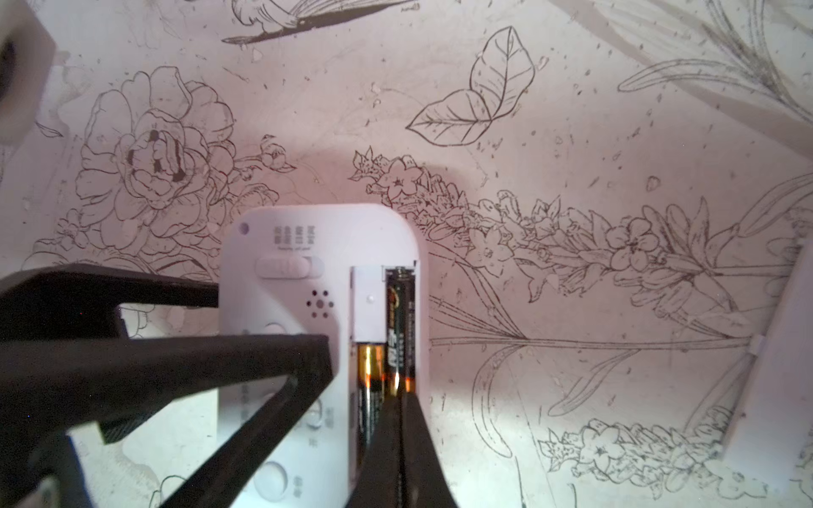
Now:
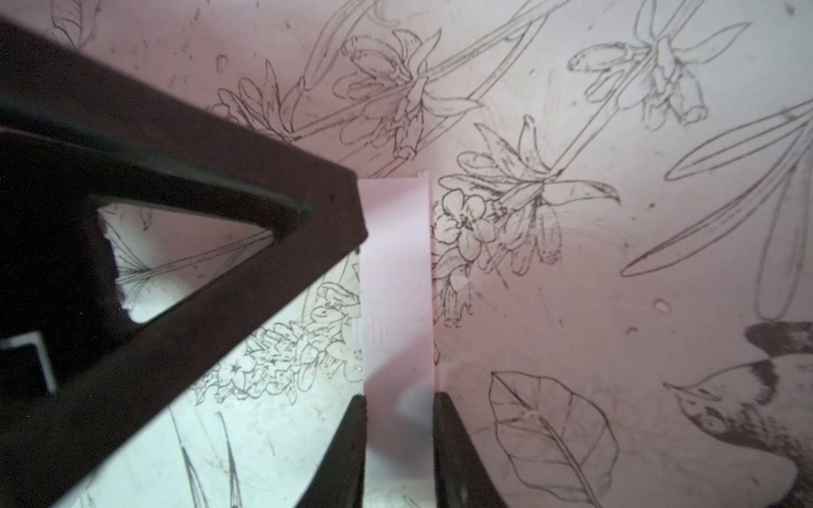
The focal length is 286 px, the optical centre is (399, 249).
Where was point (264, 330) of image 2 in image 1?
[642, 428]
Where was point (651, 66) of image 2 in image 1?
out of view
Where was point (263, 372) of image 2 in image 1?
[630, 463]
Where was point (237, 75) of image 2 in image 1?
[667, 199]
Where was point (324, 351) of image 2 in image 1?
[701, 463]
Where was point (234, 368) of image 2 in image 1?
[599, 451]
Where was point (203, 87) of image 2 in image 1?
[626, 197]
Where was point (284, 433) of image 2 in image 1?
out of view
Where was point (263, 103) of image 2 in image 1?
[689, 232]
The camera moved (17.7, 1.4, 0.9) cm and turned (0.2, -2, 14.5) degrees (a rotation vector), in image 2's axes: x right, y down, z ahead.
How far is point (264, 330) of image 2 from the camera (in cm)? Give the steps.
In image 1: (642, 428)
Lens distortion: small, but non-square pixels can throw off triangulation
Depth by eye ≈ 11.0 cm
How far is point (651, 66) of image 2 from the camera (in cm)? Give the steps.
In image 1: out of view, so can't triangulate
Depth by eye ≈ 8.6 cm
